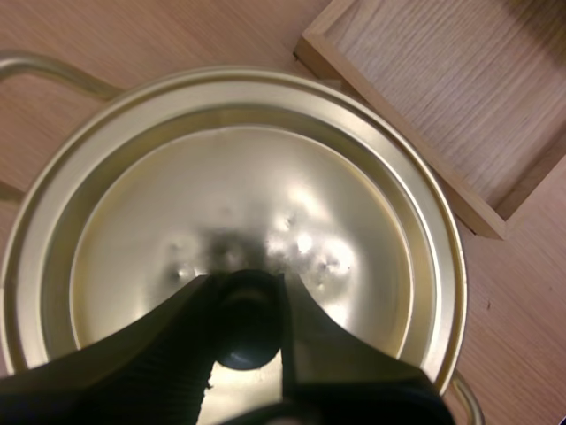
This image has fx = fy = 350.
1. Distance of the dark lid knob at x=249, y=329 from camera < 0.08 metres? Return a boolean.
false
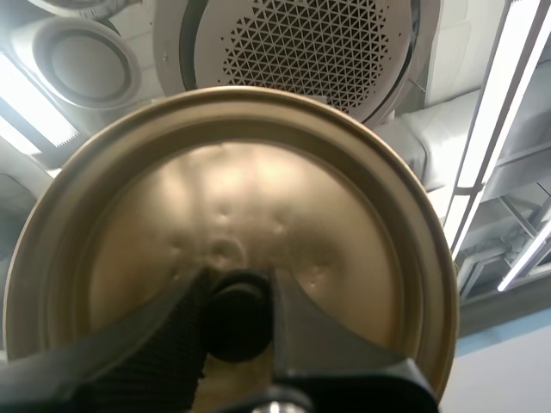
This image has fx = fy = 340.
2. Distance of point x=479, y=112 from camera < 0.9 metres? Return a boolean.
false
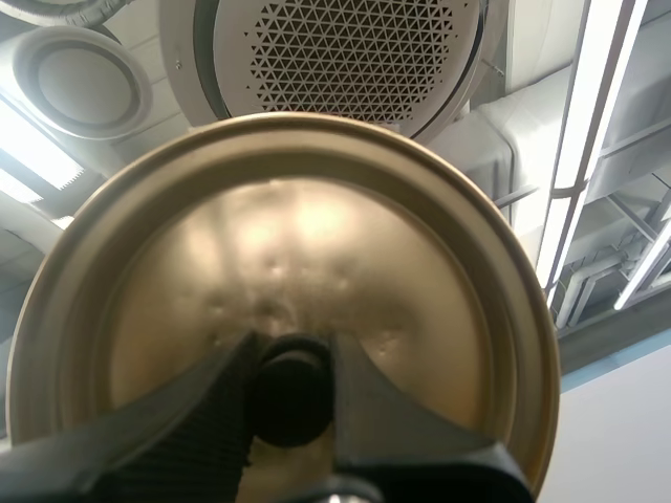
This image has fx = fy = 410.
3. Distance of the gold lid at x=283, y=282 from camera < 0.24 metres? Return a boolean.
true
